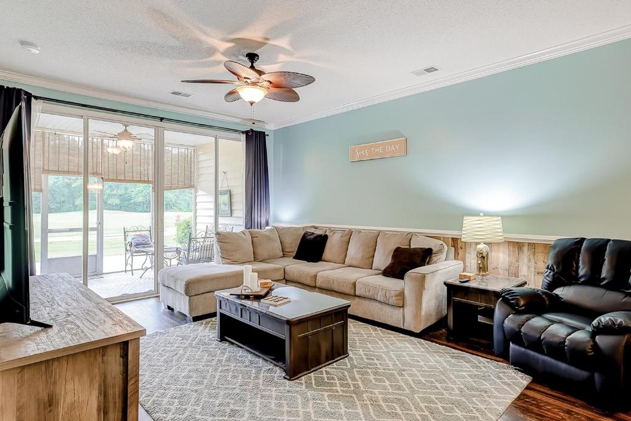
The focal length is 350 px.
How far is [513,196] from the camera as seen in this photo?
3.61m

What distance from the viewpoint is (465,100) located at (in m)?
3.96

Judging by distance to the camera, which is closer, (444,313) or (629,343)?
(629,343)

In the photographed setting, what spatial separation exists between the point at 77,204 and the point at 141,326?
3.98 metres

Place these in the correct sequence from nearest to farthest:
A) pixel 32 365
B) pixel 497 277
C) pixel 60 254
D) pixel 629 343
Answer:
pixel 32 365
pixel 629 343
pixel 497 277
pixel 60 254

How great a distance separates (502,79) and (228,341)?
12.4 feet

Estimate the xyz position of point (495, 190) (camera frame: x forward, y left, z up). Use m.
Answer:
(3.74, -1.89, 0.21)

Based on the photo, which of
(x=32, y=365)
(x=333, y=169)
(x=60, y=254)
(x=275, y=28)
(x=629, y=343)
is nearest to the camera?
(x=32, y=365)

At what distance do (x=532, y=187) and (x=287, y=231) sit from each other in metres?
3.32

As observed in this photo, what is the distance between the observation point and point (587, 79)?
317 centimetres

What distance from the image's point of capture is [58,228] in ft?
14.2

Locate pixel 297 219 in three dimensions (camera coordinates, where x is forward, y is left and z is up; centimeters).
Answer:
(604, 31, -16)

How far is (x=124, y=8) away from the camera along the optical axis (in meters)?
2.59

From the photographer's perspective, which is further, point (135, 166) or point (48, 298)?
point (135, 166)

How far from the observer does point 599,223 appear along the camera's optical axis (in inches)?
122

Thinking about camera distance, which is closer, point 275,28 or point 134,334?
point 134,334

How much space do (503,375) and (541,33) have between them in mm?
2781

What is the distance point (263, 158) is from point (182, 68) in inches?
100

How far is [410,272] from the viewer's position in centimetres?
342

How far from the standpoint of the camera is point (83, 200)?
4492mm

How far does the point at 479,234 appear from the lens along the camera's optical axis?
3398mm

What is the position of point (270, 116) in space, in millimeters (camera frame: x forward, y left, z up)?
(5805, 731, 1543)

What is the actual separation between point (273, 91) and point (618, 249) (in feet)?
10.2
